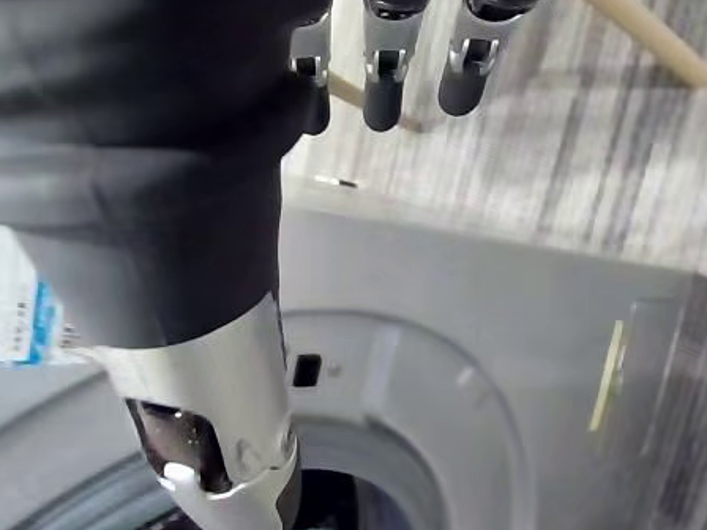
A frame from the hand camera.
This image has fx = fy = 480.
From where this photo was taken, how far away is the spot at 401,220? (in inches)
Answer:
~9.9 inches.
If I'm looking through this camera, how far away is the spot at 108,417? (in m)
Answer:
~0.185 meters.
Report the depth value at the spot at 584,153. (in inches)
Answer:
~22.0 inches.
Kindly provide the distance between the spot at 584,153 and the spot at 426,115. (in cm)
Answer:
~28.0 centimeters.
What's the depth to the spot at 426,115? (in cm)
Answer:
~76.7 centimeters.
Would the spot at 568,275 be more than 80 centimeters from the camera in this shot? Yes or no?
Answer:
No.
